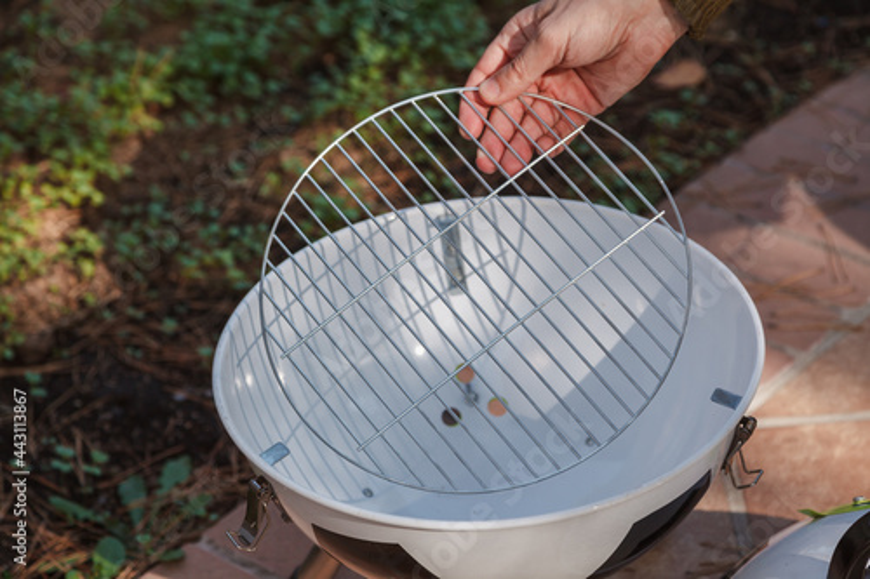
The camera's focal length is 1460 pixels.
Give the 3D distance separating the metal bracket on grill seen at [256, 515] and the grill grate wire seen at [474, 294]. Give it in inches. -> 10.7 in.
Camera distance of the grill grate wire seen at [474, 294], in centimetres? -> 111.7 cm.
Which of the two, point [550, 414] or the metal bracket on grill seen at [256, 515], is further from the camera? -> Point [550, 414].
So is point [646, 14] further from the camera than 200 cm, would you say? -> No.
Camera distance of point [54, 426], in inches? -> 52.3 in.
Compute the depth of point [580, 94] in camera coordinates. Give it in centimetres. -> 115.8 cm.
